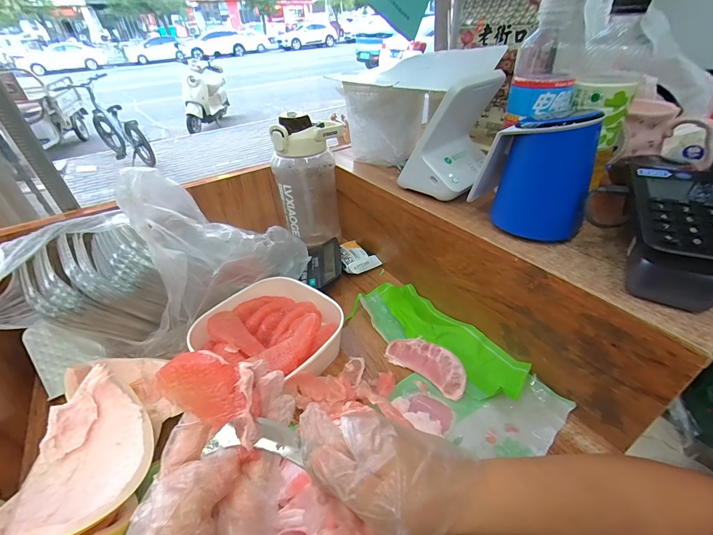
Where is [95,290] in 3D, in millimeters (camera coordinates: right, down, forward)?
(-293, 26, 370)

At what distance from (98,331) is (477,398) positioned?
1.447 ft

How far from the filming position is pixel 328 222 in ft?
2.03

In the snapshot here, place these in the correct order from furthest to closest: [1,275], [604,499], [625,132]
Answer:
1. [625,132]
2. [1,275]
3. [604,499]

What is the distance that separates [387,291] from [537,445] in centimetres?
26.3

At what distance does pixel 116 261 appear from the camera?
1.270 ft

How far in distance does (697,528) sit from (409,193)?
1.335ft

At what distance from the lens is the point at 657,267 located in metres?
0.25

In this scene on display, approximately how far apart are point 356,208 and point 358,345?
25.3 centimetres

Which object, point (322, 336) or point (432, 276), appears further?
point (432, 276)

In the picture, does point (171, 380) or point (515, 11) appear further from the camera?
point (515, 11)

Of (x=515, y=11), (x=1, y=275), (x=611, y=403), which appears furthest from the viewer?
(x=515, y=11)

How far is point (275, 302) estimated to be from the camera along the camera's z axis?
475 mm

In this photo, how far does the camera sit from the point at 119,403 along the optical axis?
0.32m

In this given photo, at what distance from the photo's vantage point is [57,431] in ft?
0.96

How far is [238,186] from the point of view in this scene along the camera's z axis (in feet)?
1.90

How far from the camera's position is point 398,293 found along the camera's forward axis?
0.50 metres

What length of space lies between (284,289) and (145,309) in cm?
17.5

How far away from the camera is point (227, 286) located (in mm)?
457

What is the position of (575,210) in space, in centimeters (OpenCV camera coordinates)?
(22.3, -5.8, 33.5)

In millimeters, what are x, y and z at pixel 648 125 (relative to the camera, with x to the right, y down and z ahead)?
(355, -172, 400)

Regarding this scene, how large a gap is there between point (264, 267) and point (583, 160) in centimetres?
38.3

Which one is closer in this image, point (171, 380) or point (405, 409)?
point (171, 380)
